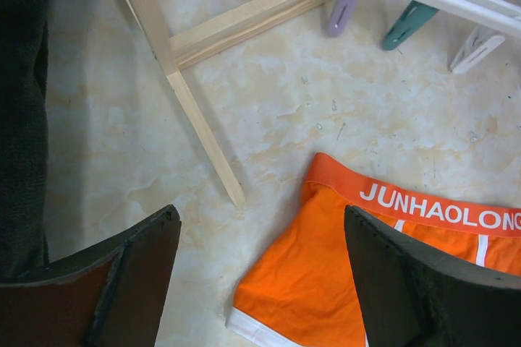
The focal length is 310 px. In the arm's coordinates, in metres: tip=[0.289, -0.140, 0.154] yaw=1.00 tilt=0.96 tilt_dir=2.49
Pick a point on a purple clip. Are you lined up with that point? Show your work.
Purple clip: at (340, 19)
Where the gripper would land if lowered vertically: (242, 207)
Offset right in the image ≈ 0.086 m
Offset up in the image ≈ 0.172 m
Image right, in the arm's axes = (cos(yaw), sin(yaw)) = (cos(1.00), sin(1.00)) = (0.540, 0.841)
Image up, in the arm's axes = (-sin(yaw), cos(yaw)) = (-0.841, 0.540)
Move = offset right × image right + offset up × image up = 0.086 × (0.540, 0.841) + 0.172 × (-0.841, 0.540) = (-0.098, 0.165) m
Goal = tip + move = (0.289, -0.140) + (-0.098, 0.165) = (0.191, 0.025) m
Distance to move = √((-0.098)² + 0.165²) = 0.192 m
Lined up (within 0.02 m)? 0.192 ≥ 0.02, so no
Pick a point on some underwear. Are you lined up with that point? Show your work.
Underwear: at (295, 309)
Where the gripper would land if lowered vertically: (242, 207)
Offset right in the image ≈ 0.048 m
Offset up in the image ≈ -0.091 m
Image right, in the arm's axes = (cos(yaw), sin(yaw)) = (cos(1.00), sin(1.00)) = (0.540, 0.841)
Image up, in the arm's axes = (-sin(yaw), cos(yaw)) = (-0.841, 0.540)
Move = offset right × image right + offset up × image up = 0.048 × (0.540, 0.841) + (-0.091) × (-0.841, 0.540) = (0.102, -0.009) m
Goal = tip + move = (0.289, -0.140) + (0.102, -0.009) = (0.391, -0.149) m
Distance to move = √(0.102² + (-0.009)²) = 0.102 m
Lined up (within 0.02 m)? 0.102 ≥ 0.02, so no
